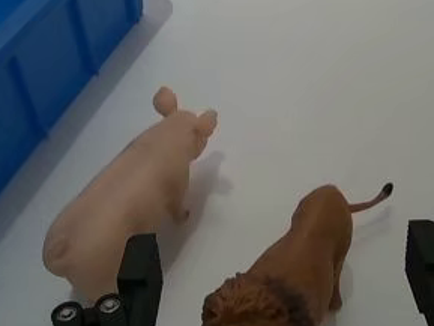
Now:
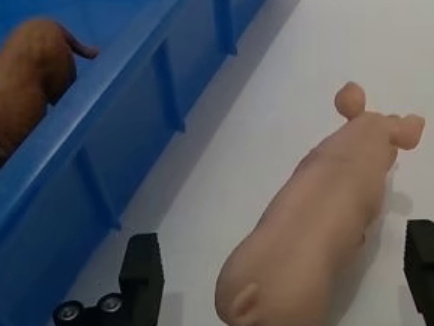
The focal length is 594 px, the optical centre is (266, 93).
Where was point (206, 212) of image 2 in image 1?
[61, 201]
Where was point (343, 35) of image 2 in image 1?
[192, 56]
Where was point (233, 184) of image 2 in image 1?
[86, 178]
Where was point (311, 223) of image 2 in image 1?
[116, 191]
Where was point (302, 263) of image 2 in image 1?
[104, 220]
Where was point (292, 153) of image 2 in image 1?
hidden
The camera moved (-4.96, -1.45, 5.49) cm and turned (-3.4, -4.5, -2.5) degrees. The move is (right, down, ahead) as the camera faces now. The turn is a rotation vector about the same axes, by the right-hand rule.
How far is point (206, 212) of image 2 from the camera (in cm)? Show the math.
Same point in image 1: (61, 201)
Lens distortion: small
With the camera's turn undone = (61, 201) rotated by (3.4, 4.5, 2.5) degrees = (110, 155)
Shift in x = 110 - 206 = -96 px
Pixels from centre = 110 - 266 = -156 px
Depth = (focal length * move right - pixels from centre * move ahead) / shift = (594 * (-4.96) - (-156) * 5.49) / (-96) = (-2946.24 - (-856.44)) / (-96) = -2089.8 / (-96) = 21.8 cm
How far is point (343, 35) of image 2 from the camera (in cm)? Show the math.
Same point in image 1: (192, 56)
Lens distortion: small
With the camera's turn undone = (192, 56) rotated by (3.4, 4.5, 2.5) degrees = (241, 19)
Shift in x = 241 - 343 = -102 px
Pixels from centre = 241 - 266 = -25 px
Depth = (focal length * move right - pixels from centre * move ahead) / shift = (594 * (-4.96) - (-25) * 5.49) / (-102) = (-2946.24 - (-137.25)) / (-102) = -2808.99 / (-102) = 27.5 cm
